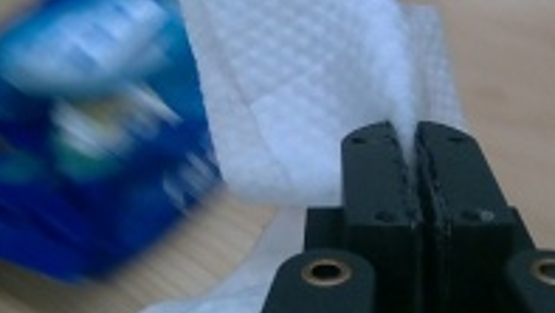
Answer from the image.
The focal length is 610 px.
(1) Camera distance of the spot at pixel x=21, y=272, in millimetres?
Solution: 263 mm
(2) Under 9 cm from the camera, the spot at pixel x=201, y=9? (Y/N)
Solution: N
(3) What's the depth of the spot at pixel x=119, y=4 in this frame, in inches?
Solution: 12.4 in
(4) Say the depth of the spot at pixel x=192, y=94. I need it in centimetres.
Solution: 29.9 cm
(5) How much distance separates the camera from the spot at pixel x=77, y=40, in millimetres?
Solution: 295 mm
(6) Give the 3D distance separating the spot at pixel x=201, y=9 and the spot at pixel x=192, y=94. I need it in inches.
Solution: 6.2 in
